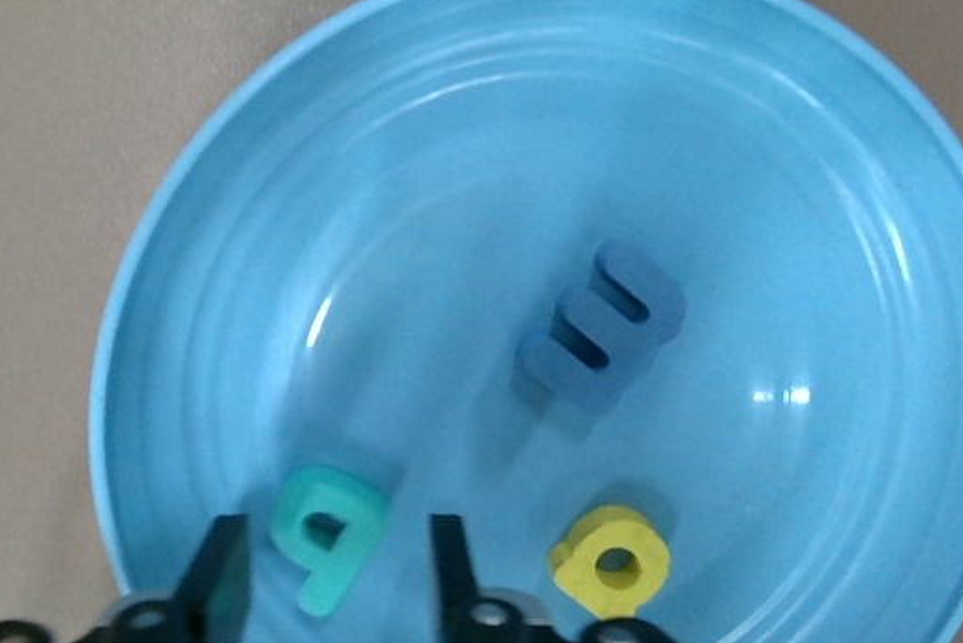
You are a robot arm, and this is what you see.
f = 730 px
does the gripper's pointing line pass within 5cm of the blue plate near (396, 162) Nope.
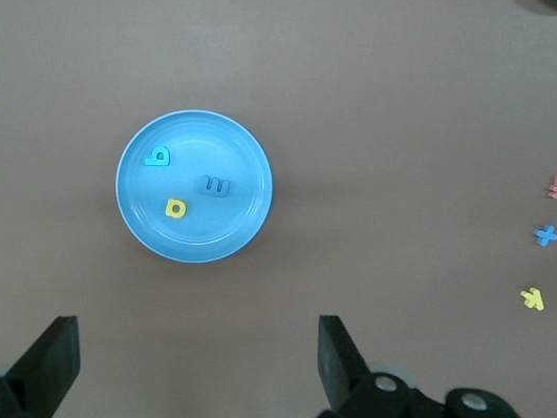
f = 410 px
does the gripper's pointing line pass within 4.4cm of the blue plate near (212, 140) Nope.
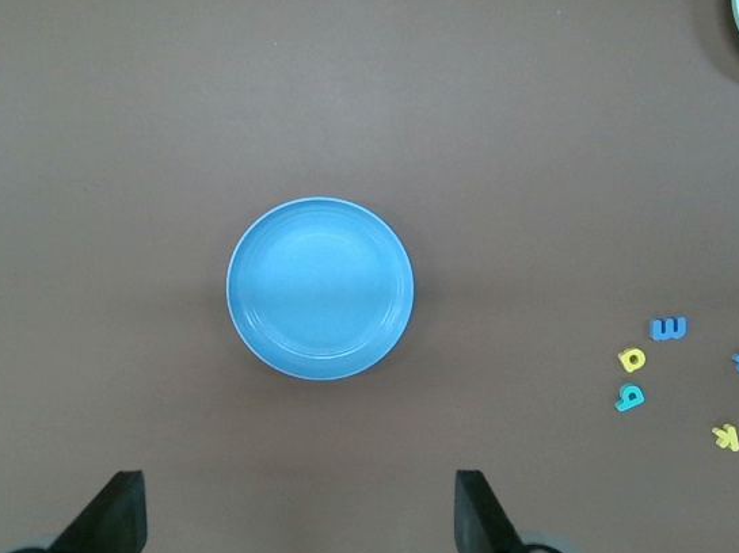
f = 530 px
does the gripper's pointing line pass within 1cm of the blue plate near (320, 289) Nope.
